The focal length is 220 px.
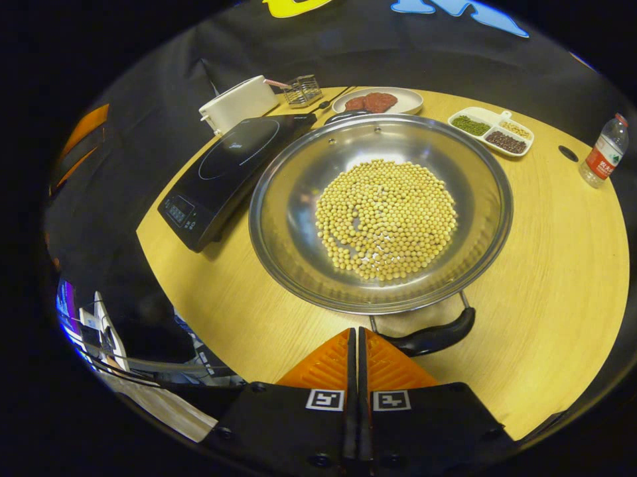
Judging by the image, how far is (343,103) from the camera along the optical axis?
0.416m

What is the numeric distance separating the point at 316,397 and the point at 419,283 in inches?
5.99

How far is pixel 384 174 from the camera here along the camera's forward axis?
25.2 centimetres

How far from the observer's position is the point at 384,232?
218 mm

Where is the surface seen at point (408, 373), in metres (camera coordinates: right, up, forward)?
(0.040, -0.076, 0.078)

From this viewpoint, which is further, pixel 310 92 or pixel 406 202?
pixel 310 92

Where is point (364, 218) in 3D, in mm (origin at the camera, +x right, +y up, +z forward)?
(52, 25, 235)

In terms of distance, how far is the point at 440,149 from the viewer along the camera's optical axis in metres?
0.210

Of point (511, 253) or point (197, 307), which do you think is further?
point (197, 307)

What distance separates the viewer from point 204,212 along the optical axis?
30.3cm

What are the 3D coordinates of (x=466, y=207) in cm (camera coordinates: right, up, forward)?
(15.5, 4.0, 18.5)

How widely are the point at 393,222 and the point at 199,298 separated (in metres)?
0.317

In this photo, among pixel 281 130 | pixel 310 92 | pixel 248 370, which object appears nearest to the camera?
pixel 248 370

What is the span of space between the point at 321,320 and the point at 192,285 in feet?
0.800

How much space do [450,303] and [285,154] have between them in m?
0.271

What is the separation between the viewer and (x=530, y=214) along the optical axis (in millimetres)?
172

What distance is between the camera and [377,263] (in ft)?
0.676

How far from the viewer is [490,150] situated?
239mm

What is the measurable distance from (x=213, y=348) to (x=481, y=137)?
0.566 meters

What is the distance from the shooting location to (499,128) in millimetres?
238

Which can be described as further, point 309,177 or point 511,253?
point 309,177

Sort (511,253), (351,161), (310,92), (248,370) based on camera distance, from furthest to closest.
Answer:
1. (310,92)
2. (351,161)
3. (248,370)
4. (511,253)

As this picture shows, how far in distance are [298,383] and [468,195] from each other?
0.243 meters
